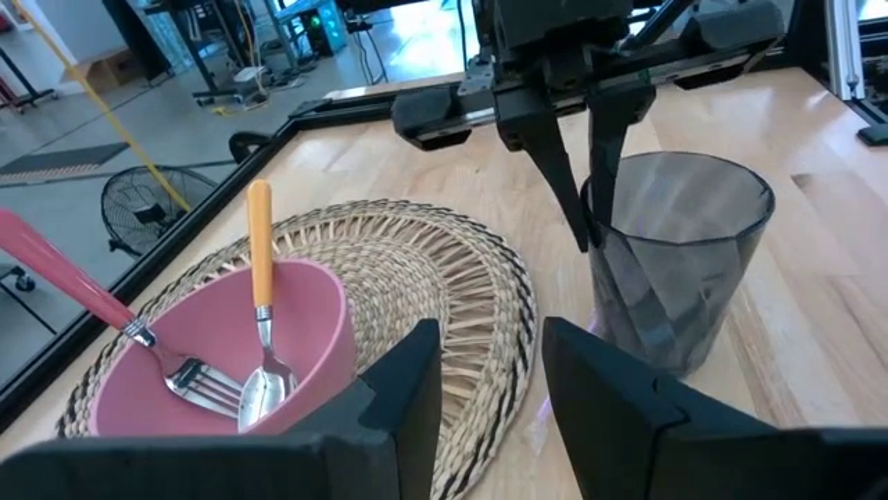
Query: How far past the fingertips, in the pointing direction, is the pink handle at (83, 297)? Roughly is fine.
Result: 6 inches
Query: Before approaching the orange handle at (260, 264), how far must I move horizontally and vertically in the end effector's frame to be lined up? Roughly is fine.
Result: 6 inches to the left; 2 inches down
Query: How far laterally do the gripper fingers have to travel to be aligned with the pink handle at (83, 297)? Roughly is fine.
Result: 9 inches to the left
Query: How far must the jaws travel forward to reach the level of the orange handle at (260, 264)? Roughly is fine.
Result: 7 inches
